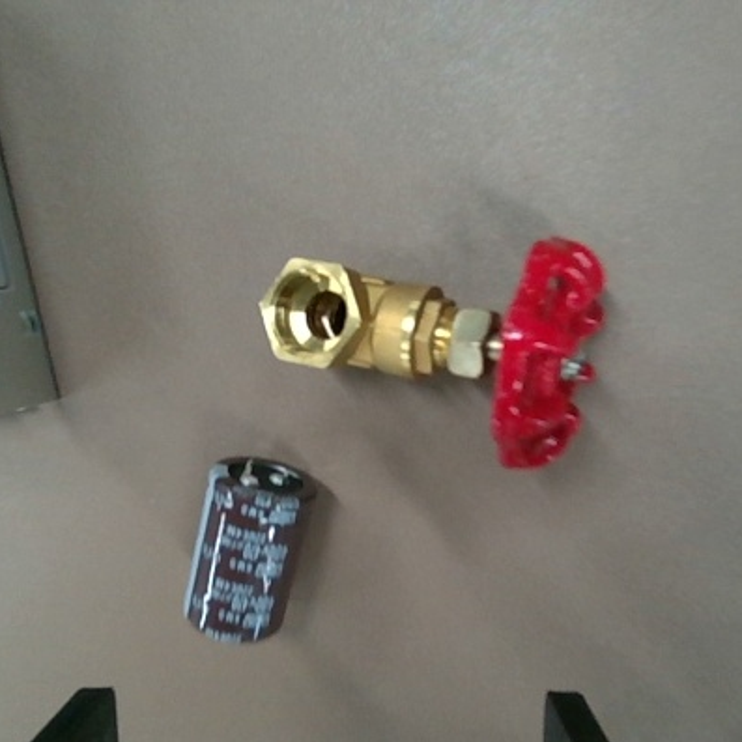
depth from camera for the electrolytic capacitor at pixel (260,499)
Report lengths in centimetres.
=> 19.2 centimetres
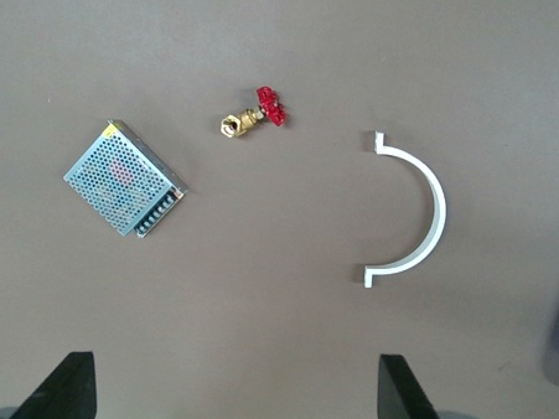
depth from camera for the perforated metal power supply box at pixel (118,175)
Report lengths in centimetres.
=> 61.4 centimetres
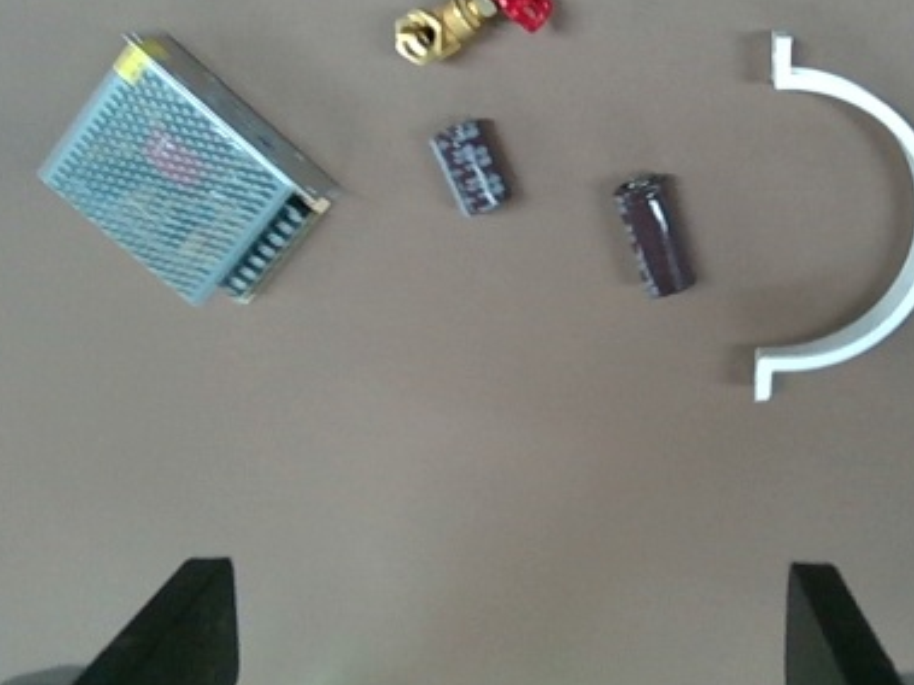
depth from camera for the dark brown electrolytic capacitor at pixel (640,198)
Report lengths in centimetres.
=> 49.5 centimetres
